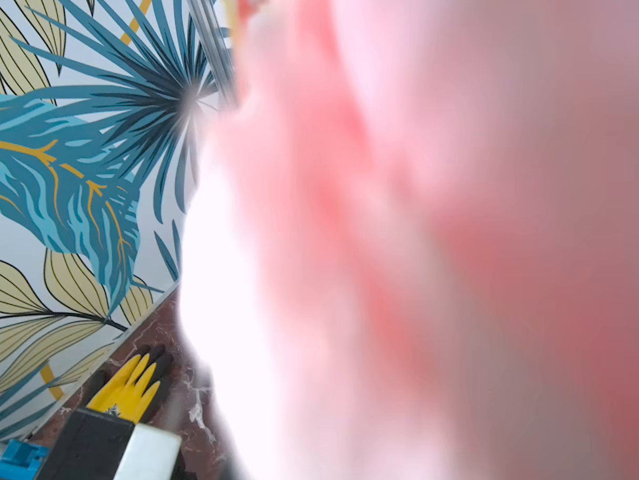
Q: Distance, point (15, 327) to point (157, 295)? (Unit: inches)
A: 10.2
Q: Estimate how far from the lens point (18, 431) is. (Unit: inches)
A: 24.8
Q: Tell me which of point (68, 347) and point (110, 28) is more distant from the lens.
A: point (68, 347)
